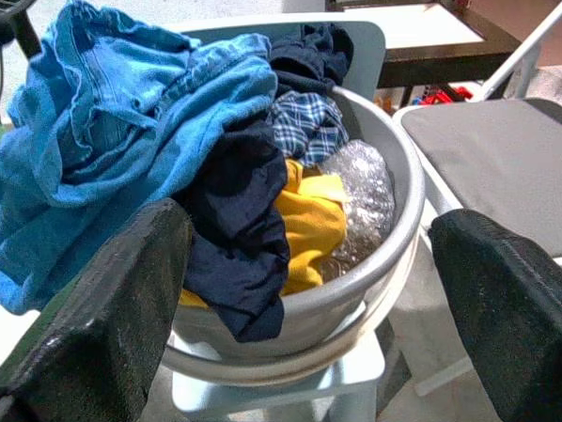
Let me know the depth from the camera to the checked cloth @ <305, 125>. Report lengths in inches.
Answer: 13.4 inches
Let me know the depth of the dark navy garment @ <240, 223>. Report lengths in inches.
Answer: 9.6 inches
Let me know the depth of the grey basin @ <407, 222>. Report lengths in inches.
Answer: 12.5 inches
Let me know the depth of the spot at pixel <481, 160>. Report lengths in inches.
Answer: 25.6 inches
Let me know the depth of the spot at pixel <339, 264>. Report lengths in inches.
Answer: 13.0 inches
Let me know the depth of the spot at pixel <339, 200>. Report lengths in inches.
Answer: 12.3 inches
